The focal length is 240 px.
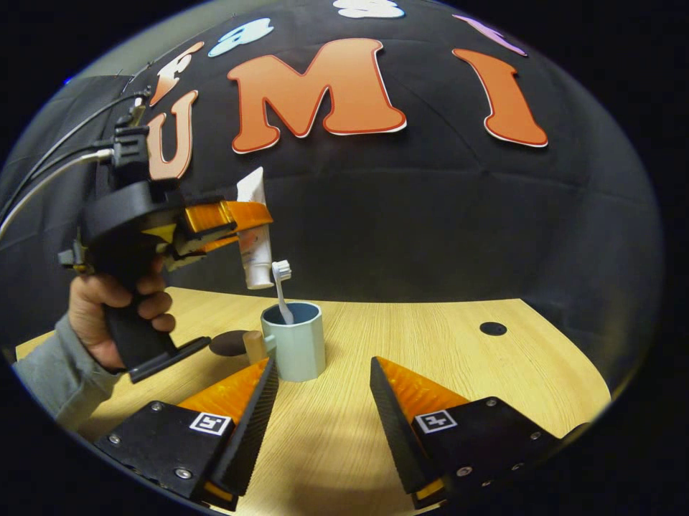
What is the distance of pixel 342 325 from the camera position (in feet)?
1.310

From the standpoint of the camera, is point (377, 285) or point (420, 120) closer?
point (420, 120)

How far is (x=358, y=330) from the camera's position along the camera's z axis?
37.9 cm

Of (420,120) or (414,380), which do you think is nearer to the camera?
(414,380)

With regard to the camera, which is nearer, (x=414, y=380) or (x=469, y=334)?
(x=414, y=380)

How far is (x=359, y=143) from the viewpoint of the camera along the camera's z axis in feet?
1.206

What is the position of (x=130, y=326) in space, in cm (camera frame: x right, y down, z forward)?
(-15.0, 5.5, 10.2)

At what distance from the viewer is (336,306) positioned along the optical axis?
48.5 cm

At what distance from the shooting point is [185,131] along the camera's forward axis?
40.1 centimetres

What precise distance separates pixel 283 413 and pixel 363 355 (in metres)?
0.149

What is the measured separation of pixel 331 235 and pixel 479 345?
1.169 feet

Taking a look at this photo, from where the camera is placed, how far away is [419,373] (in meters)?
0.253

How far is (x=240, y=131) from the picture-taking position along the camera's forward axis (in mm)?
384

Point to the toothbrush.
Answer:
(286, 312)

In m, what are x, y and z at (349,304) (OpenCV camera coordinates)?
(0.011, 0.116, 0.490)

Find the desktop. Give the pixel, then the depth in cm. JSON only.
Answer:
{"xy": [433, 344], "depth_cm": 31.3}

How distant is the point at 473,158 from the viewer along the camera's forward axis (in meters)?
0.336

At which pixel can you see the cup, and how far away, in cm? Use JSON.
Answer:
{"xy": [294, 342], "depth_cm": 23.8}

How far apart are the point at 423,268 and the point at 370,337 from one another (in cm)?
19.5

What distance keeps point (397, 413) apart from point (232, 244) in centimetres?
53.9
